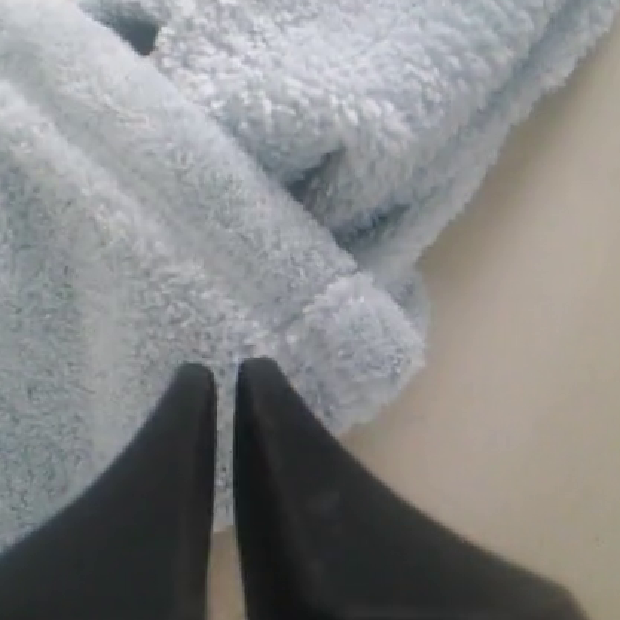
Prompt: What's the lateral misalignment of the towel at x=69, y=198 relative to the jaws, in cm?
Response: 3.4 cm left

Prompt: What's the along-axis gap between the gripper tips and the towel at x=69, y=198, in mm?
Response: Around 45 mm

